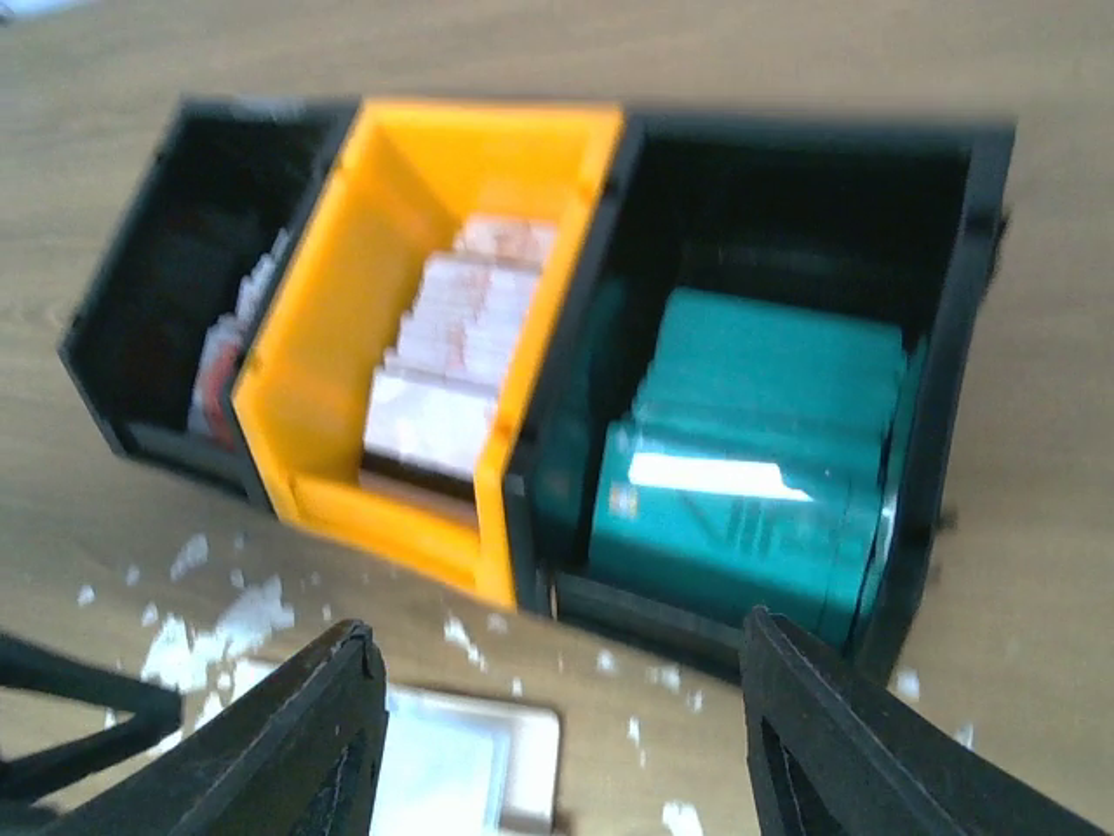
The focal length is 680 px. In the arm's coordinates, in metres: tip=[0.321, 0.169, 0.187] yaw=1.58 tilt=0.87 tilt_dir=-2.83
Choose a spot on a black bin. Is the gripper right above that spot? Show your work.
Black bin: pixel (241, 166)
Going straight down, the gripper lands at: (706, 666)
Error right in the image: about -0.226 m
Error up in the image: about 0.254 m
Image right, in the arm's axes = (cos(yaw), sin(yaw)) = (cos(1.58), sin(1.58)) = (-0.009, 1.000)
Image up, in the arm's axes = (-sin(yaw), cos(yaw)) = (-1.000, -0.009)
Move = error right * image right + error up * image up = -0.226 * (-0.009, 1.000) + 0.254 * (-1.000, -0.009) = (-0.252, -0.228) m
Goal = tip + move = (0.321, 0.169) + (-0.252, -0.228) = (0.069, -0.059) m
Distance to move = sqrt((-0.252)^2 + (-0.228)^2) = 0.340 m
Lined up (within 0.02 m)? 0.340 >= 0.02, so no
